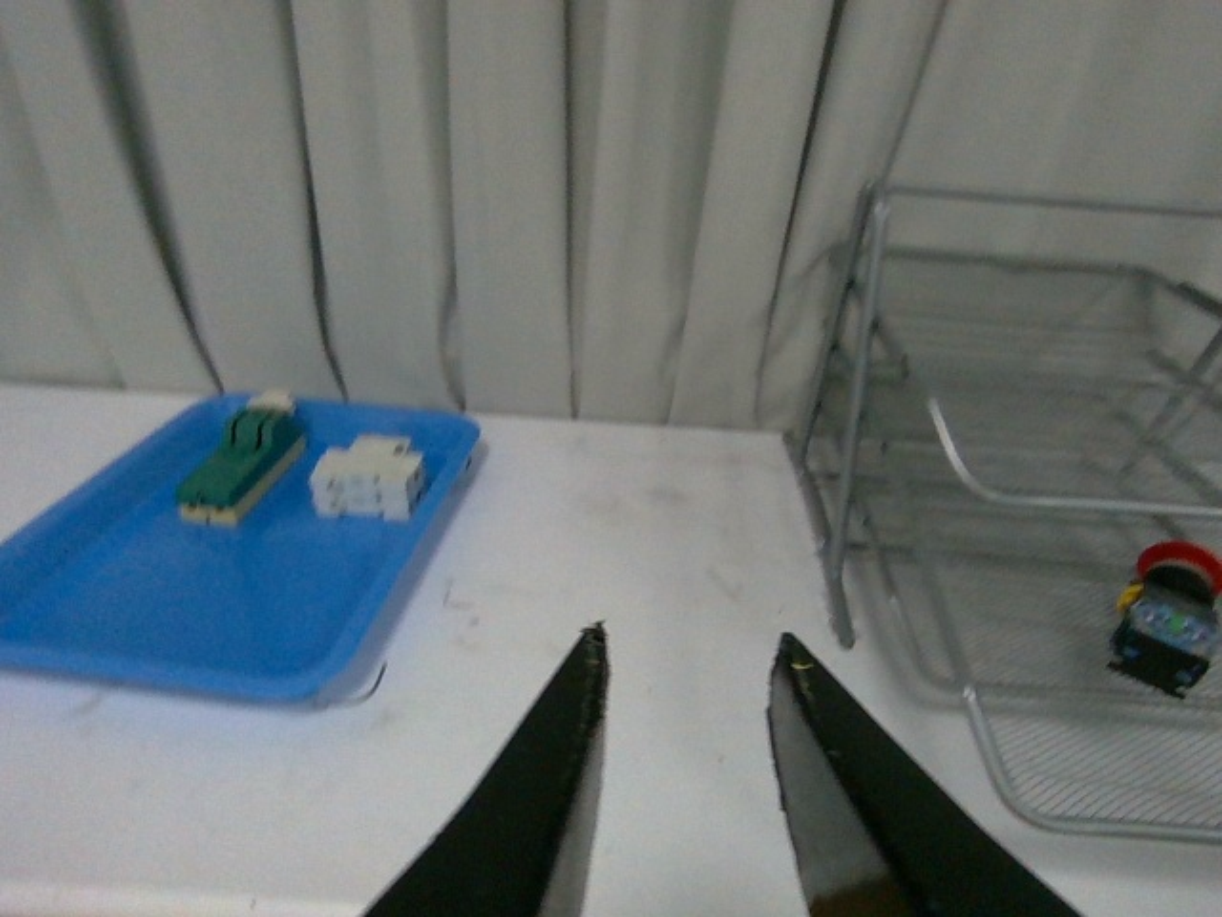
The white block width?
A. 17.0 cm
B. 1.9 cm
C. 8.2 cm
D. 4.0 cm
C
